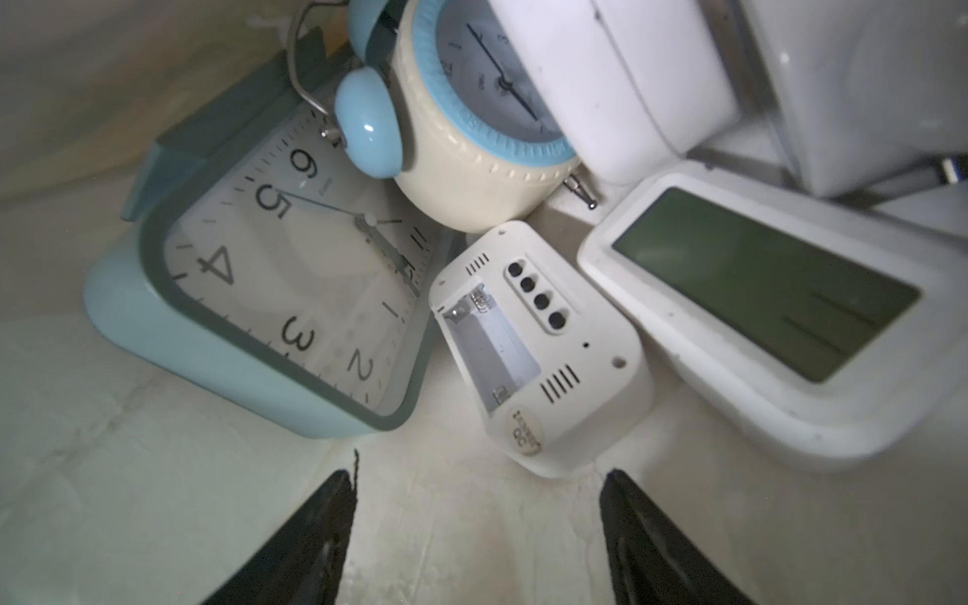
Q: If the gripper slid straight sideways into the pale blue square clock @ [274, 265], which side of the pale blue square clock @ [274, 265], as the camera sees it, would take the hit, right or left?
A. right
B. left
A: A.
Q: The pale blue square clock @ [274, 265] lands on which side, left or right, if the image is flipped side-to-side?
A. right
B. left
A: A.
